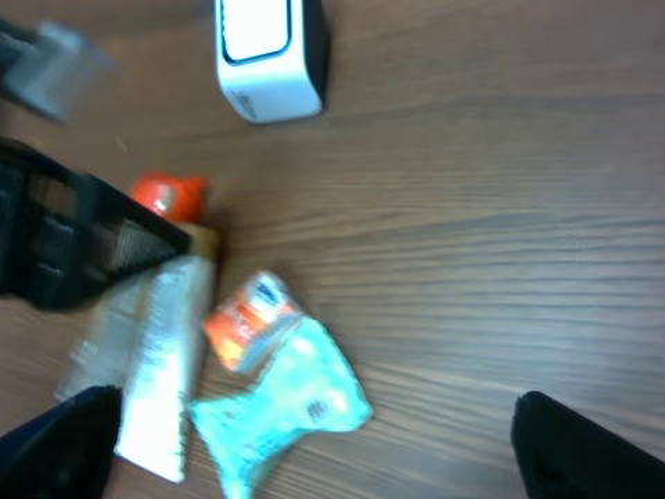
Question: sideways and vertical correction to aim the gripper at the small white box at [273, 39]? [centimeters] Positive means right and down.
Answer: -4.0, -7.4

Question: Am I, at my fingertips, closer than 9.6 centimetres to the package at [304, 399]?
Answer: no

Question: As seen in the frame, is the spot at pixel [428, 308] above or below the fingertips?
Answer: above

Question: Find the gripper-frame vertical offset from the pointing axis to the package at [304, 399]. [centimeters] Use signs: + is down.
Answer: 16.0

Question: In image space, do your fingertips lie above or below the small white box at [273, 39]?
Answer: below

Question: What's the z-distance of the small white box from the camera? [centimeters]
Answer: 38.6

